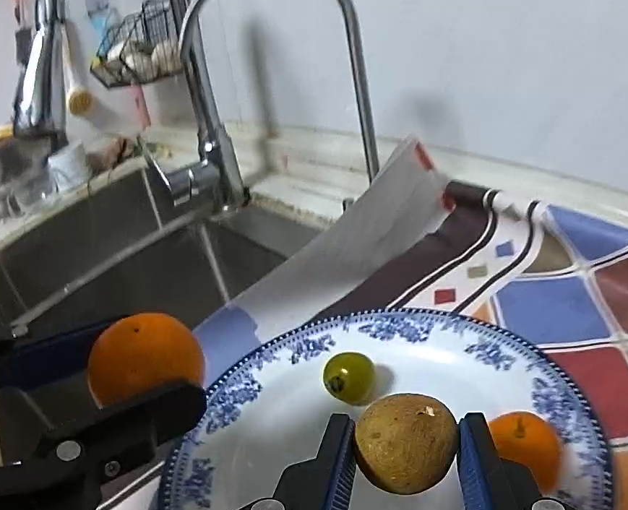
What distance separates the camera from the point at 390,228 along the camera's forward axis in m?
0.337

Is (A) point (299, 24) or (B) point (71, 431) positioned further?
(A) point (299, 24)

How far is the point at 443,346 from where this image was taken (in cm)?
24.4

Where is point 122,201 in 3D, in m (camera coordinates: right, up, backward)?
(-0.404, 0.118, -0.870)

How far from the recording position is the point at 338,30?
41.3 cm

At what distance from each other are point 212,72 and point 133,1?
0.376m

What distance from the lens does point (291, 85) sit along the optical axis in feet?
1.684

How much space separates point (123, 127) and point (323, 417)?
96.0 centimetres

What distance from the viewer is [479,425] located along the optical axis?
0.345 ft

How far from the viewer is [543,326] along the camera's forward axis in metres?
0.248

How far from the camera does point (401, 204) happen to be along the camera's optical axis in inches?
13.28

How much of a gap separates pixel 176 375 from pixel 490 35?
310 millimetres

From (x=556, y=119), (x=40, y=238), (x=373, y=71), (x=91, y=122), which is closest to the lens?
(x=556, y=119)

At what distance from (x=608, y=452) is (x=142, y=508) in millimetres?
237

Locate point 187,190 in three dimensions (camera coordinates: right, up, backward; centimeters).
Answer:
(-15.1, 7.8, -51.2)

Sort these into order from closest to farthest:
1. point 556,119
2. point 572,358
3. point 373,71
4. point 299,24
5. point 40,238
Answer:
point 572,358
point 556,119
point 373,71
point 299,24
point 40,238

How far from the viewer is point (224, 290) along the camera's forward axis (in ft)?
1.351

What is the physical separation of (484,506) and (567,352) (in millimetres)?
191

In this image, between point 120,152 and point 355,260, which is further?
point 120,152

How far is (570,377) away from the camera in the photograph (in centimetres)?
19.5

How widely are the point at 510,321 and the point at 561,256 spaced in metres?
0.079

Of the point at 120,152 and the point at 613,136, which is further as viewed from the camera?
the point at 120,152

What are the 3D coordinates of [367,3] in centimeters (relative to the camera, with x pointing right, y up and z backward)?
(3.8, 23.5, -36.7)
